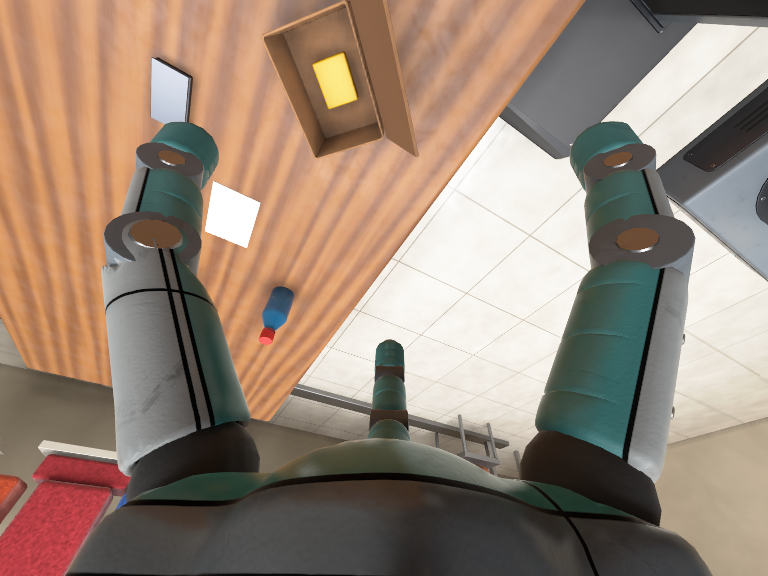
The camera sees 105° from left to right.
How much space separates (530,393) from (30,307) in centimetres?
316.1

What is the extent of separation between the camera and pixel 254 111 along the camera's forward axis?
18.98 inches

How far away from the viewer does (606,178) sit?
81mm

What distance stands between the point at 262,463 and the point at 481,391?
2.369 meters

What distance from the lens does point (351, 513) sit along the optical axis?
0.024 meters

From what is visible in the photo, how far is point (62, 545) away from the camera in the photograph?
1416mm

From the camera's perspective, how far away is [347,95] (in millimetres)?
445

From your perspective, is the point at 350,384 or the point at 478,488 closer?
the point at 478,488

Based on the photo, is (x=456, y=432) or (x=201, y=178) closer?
(x=201, y=178)

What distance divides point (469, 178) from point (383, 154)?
94.3cm

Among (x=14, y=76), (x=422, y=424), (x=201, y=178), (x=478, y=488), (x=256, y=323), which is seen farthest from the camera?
(x=422, y=424)

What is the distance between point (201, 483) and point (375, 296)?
1.848m

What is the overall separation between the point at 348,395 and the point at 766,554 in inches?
159.16

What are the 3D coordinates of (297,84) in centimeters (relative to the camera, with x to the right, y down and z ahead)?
(-12.5, -29.5, 42.7)

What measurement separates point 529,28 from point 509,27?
2.8 centimetres

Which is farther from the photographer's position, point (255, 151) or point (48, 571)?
point (48, 571)

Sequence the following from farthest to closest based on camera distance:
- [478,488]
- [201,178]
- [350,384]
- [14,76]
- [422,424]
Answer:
1. [422,424]
2. [350,384]
3. [14,76]
4. [201,178]
5. [478,488]

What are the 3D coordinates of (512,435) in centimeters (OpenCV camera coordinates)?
(149.9, 172.1, 343.7)

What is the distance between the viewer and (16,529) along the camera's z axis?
138.0 centimetres

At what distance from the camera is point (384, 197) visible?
58.1 cm

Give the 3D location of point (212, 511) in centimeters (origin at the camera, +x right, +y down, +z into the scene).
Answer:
(-2.1, 2.7, 3.6)

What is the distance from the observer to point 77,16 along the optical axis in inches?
16.01

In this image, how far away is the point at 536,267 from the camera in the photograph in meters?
1.692
